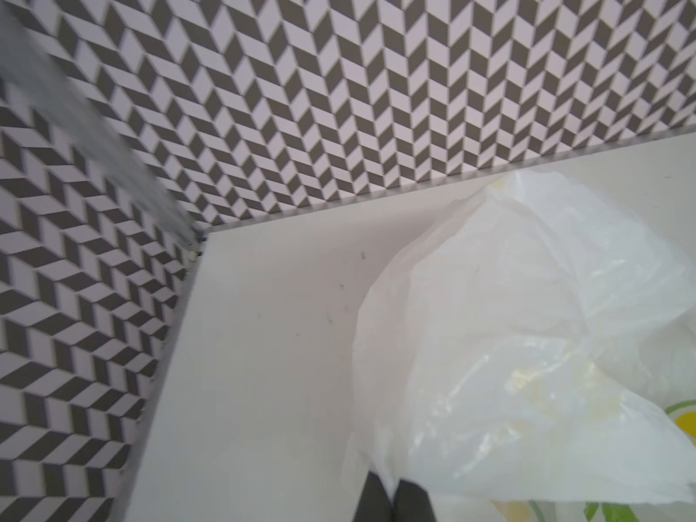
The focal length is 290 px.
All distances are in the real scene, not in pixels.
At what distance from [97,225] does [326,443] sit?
1.212 ft

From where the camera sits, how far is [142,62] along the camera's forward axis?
0.37 meters

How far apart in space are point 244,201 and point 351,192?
174 millimetres

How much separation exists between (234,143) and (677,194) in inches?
23.01

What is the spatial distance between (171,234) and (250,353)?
25.5 cm

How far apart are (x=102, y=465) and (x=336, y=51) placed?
19.63 inches

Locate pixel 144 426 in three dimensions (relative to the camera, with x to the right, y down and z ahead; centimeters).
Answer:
(-23.4, 18.2, 36.0)

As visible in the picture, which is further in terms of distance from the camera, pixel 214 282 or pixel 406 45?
pixel 214 282

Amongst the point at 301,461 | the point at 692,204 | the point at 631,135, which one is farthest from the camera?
the point at 631,135

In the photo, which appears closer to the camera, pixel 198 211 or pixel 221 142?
pixel 221 142

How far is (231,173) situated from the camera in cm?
46.6

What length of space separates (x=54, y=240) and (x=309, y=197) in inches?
11.66

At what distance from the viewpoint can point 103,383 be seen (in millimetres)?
360

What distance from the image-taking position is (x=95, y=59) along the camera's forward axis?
36.7 cm

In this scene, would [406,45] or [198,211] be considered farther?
[198,211]

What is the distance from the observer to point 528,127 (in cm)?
40.6

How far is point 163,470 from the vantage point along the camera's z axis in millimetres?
303

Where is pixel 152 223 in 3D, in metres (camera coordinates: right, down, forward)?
(-0.287, -0.049, 0.482)

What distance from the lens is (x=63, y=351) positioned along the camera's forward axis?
332 millimetres

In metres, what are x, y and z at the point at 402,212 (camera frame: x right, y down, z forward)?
(0.084, -0.065, 0.427)

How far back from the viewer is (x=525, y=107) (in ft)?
1.27

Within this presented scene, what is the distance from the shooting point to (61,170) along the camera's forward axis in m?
0.38

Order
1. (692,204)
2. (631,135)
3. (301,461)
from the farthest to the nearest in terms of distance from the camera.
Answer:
(631,135)
(692,204)
(301,461)
